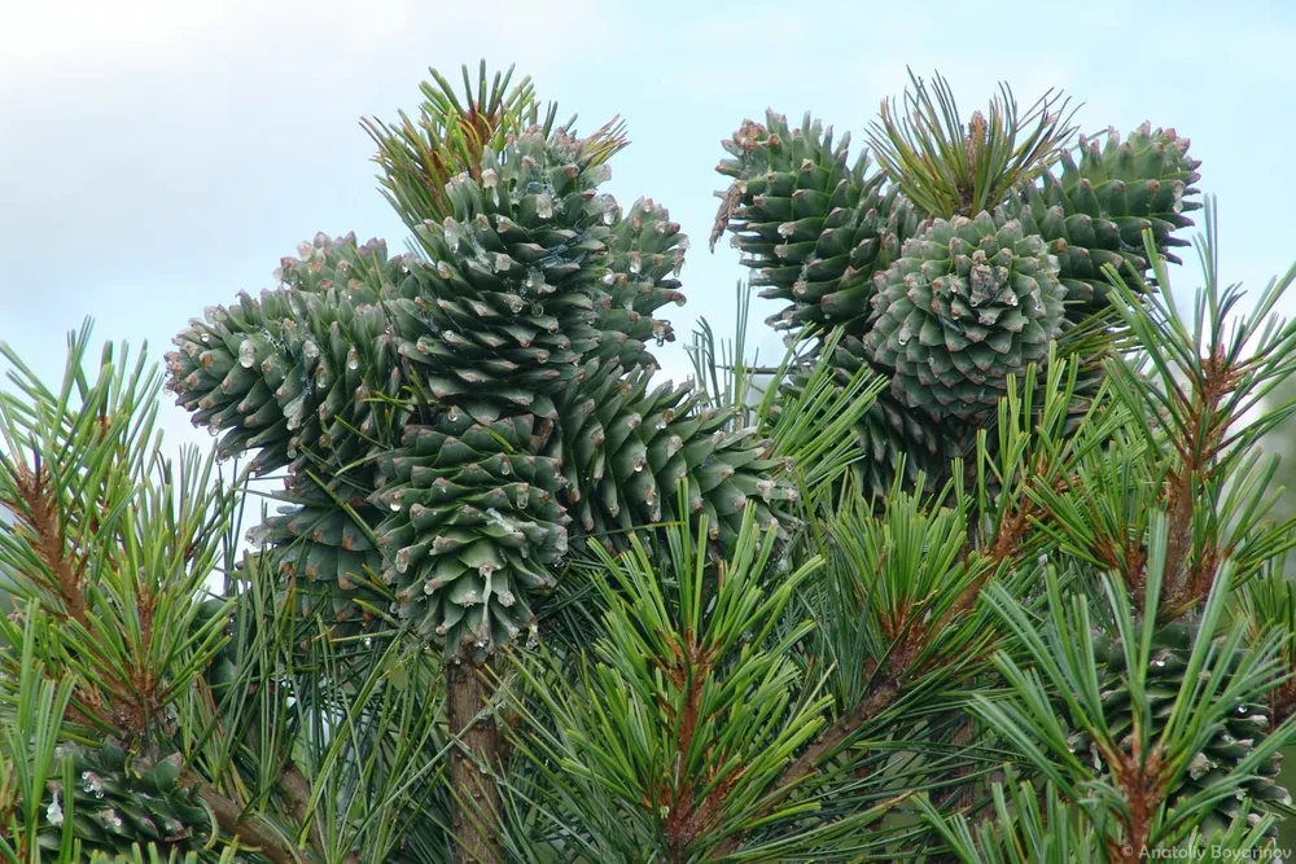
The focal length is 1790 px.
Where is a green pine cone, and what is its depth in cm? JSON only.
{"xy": [512, 277], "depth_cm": 76.9}
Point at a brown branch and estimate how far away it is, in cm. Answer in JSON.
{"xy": [49, 538], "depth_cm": 72.6}
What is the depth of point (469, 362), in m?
0.773
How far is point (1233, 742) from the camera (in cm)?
70.7
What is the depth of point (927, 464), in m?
0.896
